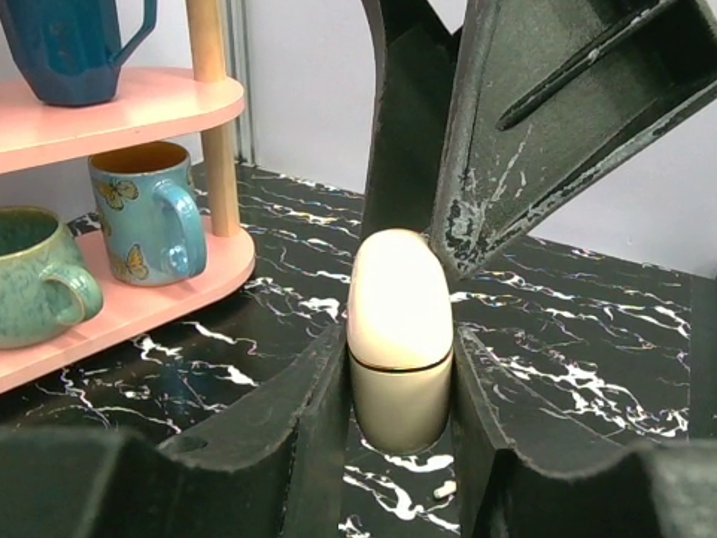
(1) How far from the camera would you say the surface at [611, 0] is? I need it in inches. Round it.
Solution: 5 in.
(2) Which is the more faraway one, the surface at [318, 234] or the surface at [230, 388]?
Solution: The surface at [318, 234].
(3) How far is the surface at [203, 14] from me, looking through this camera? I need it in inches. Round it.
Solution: 21 in.
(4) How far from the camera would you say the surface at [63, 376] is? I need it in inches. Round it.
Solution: 20 in.
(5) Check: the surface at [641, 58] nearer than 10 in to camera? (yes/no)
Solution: Yes.
